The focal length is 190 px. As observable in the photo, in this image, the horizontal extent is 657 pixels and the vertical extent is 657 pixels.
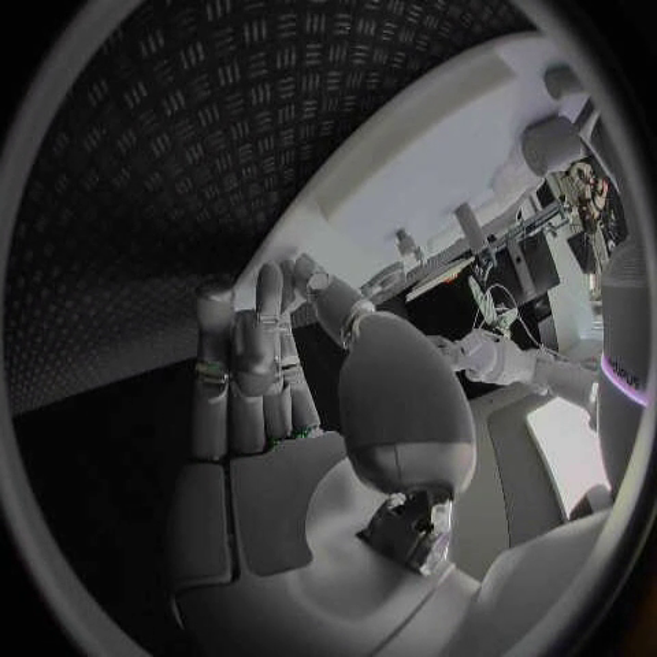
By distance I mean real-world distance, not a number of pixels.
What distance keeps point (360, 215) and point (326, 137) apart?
1.39 inches

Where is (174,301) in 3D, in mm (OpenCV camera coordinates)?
(-104, -14, 102)

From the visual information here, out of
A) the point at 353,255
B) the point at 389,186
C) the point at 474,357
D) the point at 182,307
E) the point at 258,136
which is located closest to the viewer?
the point at 258,136

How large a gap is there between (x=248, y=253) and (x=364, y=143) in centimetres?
8.3

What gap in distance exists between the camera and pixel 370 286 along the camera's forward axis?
0.299 metres

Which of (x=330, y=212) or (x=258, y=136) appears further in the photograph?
(x=330, y=212)

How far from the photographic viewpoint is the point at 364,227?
0.325 feet

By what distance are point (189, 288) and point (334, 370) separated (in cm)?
80.7

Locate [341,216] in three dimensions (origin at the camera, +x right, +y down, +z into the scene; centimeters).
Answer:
(0.8, -4.2, 8.1)

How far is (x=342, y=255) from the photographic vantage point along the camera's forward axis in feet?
0.507

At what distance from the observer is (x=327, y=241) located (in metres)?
0.124

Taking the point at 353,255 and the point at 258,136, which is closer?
the point at 258,136

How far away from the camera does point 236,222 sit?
3.17 inches

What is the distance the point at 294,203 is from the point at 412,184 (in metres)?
0.061

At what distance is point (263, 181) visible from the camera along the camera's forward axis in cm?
6.9

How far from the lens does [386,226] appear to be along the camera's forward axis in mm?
110

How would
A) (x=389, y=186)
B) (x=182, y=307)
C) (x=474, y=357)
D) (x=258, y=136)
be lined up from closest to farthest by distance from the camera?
(x=258, y=136)
(x=389, y=186)
(x=182, y=307)
(x=474, y=357)

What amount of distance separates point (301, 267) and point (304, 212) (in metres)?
0.033

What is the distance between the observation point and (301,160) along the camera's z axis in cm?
6.8

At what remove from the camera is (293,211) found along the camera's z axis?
0.285 feet

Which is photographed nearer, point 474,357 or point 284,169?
point 284,169

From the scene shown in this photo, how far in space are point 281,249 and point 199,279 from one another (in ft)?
0.184

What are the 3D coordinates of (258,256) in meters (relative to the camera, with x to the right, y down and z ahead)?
(-0.041, -0.035, 0.107)
